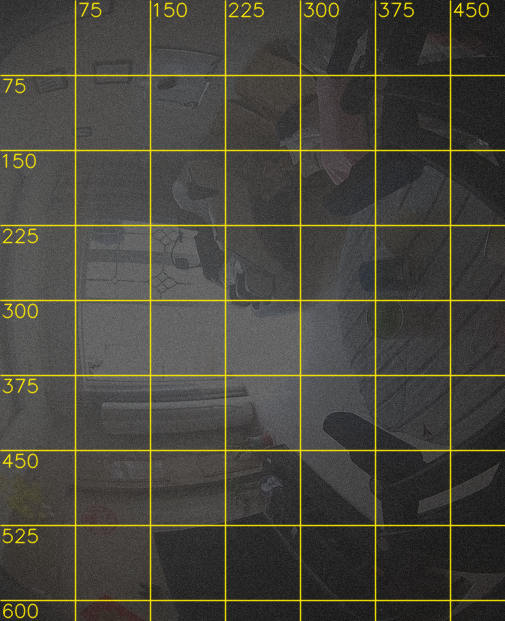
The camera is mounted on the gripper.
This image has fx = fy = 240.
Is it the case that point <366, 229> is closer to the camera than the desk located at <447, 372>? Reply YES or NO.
NO
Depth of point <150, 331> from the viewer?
Approximately 3.24m
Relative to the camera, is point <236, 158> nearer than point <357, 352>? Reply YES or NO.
NO
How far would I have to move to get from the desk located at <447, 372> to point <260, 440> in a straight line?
Approximately 2.24m
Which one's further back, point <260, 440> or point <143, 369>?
Point <143, 369>
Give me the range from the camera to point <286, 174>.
Approximately 1.47m
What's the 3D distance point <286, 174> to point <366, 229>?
Approximately 1.27m
